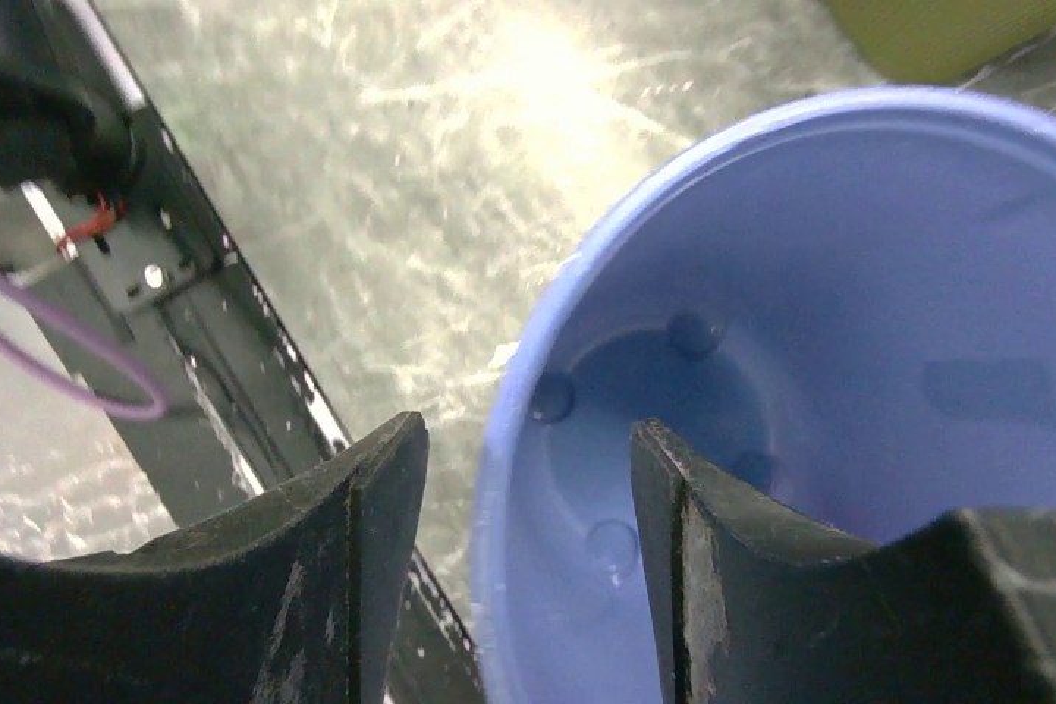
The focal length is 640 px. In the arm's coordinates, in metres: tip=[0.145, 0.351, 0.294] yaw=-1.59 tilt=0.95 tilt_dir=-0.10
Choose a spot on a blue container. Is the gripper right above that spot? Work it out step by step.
Blue container: pixel (863, 294)
Where the gripper would land: (527, 428)
Error right in the image: about 0.170 m
Error up in the image: about 0.056 m
Image right, in the arm's axes = (cos(yaw), sin(yaw)) = (cos(-1.59), sin(-1.59)) = (-0.019, -1.000)
Image up, in the arm's axes = (-sin(yaw), cos(yaw)) = (1.000, -0.019)
Move = error right * image right + error up * image up = 0.170 * (-0.019, -1.000) + 0.056 * (1.000, -0.019) = (0.053, -0.171) m
Goal = tip + move = (0.145, 0.351) + (0.053, -0.171) = (0.198, 0.180) m
Distance to move = sqrt(0.053^2 + (-0.171)^2) = 0.179 m
Lined up (within 0.02 m)? 0.179 >= 0.02, so no
